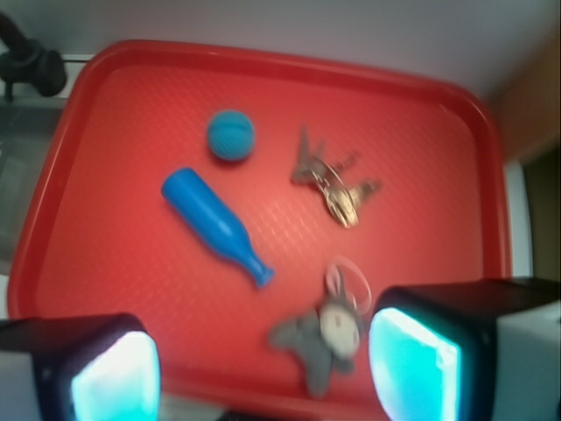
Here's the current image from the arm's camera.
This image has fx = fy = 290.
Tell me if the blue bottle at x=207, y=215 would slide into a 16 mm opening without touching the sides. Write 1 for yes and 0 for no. 0
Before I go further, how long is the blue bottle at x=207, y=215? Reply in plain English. It measures roughly 109 mm.
